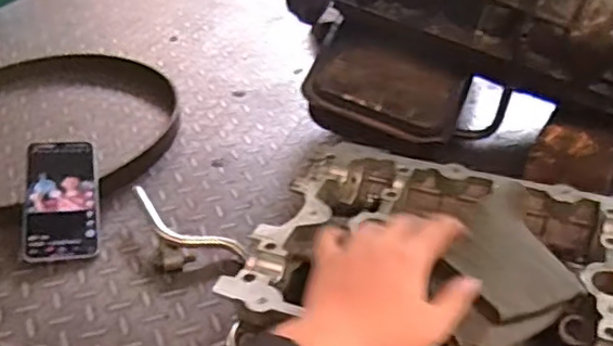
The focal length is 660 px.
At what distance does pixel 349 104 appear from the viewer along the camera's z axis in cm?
81.2

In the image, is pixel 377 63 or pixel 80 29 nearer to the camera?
pixel 377 63

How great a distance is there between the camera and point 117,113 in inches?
35.93

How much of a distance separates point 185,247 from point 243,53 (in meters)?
0.457

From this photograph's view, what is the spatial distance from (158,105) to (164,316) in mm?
383

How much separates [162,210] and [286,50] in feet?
1.406

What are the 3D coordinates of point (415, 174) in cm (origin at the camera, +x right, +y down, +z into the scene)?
(10.2, 0.1, 62.1)

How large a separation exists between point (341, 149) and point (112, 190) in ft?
0.969

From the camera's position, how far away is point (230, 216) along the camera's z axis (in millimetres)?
757

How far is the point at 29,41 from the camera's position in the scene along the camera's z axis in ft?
3.374

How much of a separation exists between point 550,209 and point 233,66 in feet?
1.941

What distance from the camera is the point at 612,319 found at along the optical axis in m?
0.468

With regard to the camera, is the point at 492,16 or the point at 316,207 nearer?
the point at 316,207

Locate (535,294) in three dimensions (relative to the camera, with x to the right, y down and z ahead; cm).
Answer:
(16.4, 8.7, 47.5)

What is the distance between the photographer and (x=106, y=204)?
755 mm

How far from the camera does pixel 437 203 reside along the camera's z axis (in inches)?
24.33

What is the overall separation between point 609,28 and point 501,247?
367 millimetres

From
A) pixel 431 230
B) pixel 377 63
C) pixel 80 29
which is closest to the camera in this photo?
pixel 431 230

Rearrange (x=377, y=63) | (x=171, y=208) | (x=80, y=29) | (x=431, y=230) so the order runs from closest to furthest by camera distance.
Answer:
(x=431, y=230) → (x=171, y=208) → (x=377, y=63) → (x=80, y=29)

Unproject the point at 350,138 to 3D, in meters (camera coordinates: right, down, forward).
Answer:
(0.055, -0.044, 0.836)

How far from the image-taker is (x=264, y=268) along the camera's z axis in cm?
52.2

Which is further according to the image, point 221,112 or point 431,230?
point 221,112

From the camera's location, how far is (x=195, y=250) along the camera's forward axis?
2.303 ft
